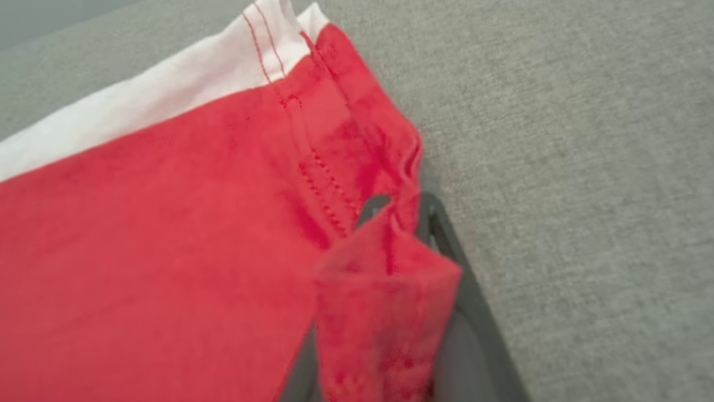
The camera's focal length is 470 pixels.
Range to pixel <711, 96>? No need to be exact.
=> ~0.12 m
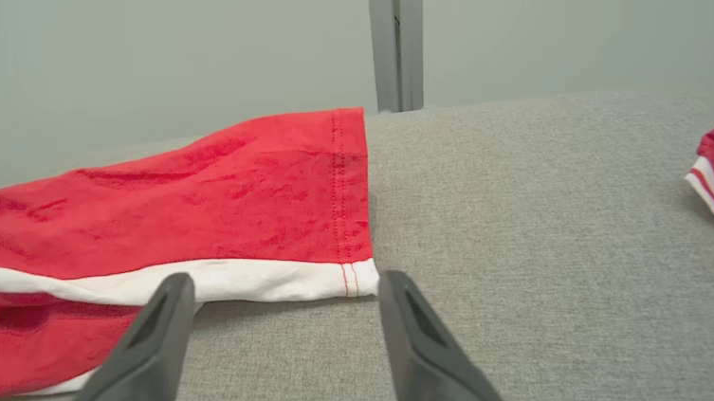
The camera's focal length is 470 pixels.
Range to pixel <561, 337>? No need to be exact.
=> ~0.21 m
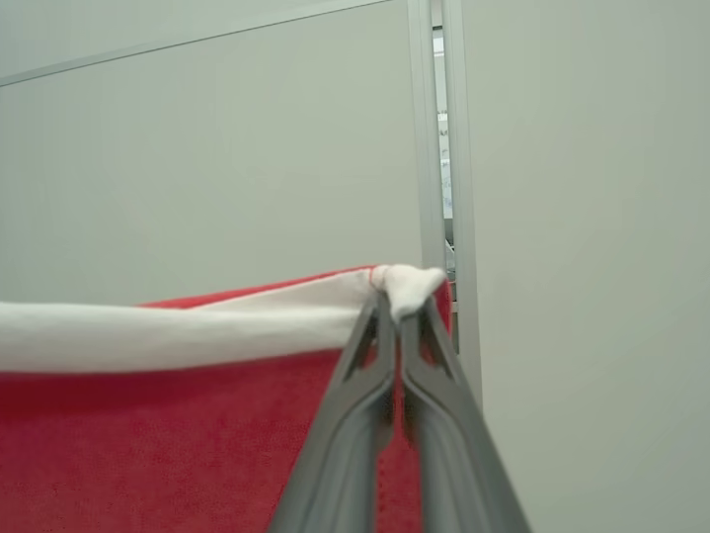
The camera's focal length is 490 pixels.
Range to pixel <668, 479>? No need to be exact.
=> ~0.64 m
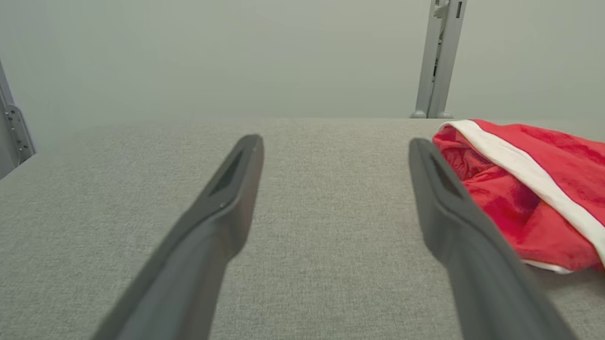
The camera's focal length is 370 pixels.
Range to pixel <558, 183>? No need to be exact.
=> ~0.29 m
